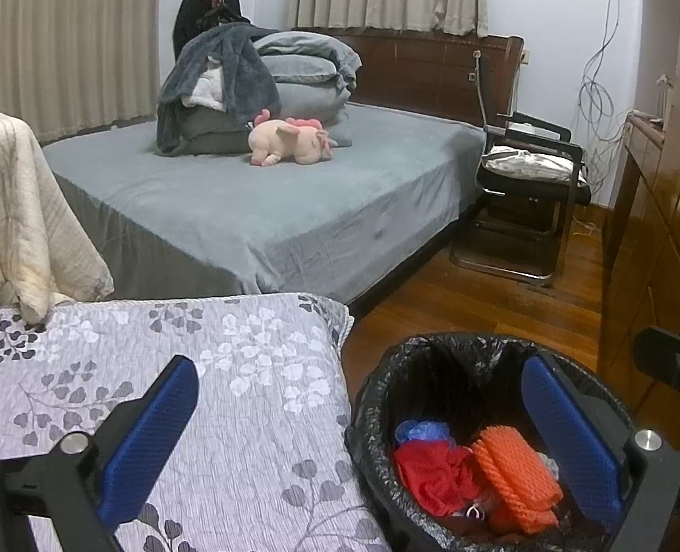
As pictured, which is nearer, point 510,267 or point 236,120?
point 236,120

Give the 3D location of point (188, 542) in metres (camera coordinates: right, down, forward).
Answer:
(-0.136, 0.240, 0.285)

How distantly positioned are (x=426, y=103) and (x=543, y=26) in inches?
36.26

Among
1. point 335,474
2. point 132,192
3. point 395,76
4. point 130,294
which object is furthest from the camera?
point 395,76

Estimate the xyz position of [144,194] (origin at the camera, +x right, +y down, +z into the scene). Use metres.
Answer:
(-0.578, -0.228, 1.075)

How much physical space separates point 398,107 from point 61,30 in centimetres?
228.5

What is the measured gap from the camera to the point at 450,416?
0.517 meters

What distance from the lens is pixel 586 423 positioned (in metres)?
0.081

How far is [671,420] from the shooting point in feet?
1.475

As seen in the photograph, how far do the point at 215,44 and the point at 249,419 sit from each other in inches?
57.80

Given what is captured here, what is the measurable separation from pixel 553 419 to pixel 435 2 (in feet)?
8.867

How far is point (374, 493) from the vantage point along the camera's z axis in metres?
0.324

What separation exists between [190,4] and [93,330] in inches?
110.40

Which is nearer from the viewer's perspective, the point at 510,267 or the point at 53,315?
the point at 53,315

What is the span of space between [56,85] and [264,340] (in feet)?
7.971

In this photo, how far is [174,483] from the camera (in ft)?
1.108

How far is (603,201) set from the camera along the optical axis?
6.778ft

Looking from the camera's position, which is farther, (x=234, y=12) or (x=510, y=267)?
(x=234, y=12)

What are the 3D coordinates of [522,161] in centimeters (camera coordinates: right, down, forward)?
(73.1, -45.0, 145.8)

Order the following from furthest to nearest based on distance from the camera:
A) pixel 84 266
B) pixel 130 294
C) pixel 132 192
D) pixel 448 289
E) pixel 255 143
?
pixel 448 289, pixel 255 143, pixel 130 294, pixel 132 192, pixel 84 266

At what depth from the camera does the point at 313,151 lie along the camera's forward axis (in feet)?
4.479

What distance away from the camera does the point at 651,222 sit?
93.2cm

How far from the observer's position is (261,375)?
1.551 ft
